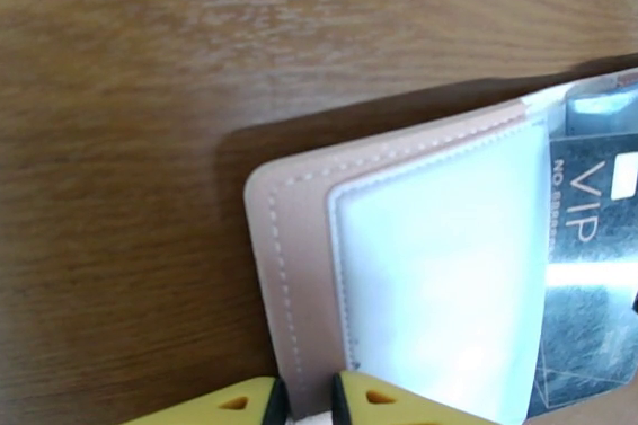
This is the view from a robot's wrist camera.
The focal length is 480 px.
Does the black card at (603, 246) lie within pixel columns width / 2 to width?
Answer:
Yes
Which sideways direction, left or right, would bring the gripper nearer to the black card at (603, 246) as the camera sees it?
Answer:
Right
